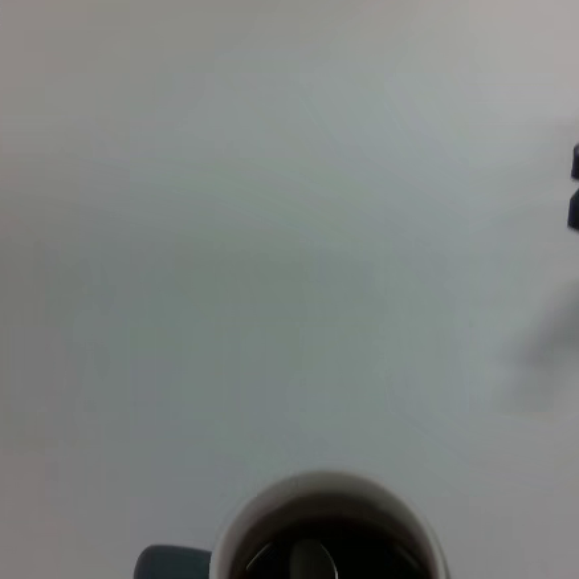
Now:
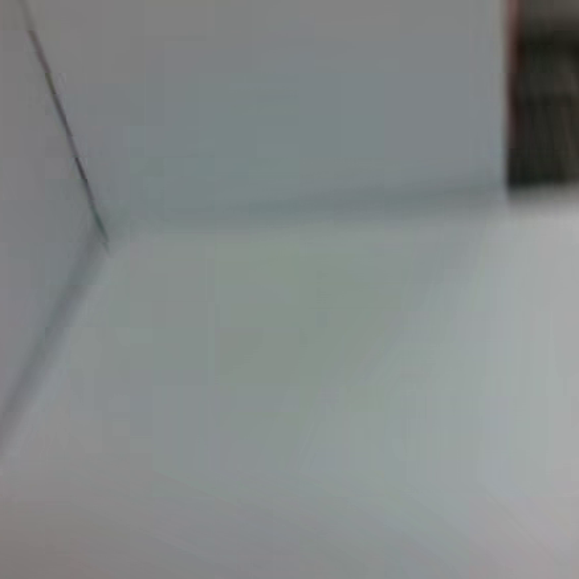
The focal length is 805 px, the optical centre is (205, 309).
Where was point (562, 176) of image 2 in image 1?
out of view
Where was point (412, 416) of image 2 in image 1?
[363, 91]
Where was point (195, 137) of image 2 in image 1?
out of view
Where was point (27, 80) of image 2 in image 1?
out of view
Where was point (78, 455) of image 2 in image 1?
[24, 145]
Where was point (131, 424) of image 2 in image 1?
[76, 114]
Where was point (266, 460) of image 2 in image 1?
[216, 141]
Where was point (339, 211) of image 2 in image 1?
out of view
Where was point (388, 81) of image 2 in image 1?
out of view
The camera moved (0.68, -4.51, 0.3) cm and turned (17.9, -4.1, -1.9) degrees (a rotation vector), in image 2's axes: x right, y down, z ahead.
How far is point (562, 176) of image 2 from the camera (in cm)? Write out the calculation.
In image 1: out of view, so can't triangulate
Depth ≈ 171.4 cm
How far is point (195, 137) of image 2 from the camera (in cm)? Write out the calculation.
In image 1: out of view, so can't triangulate
Depth ≈ 79.7 cm
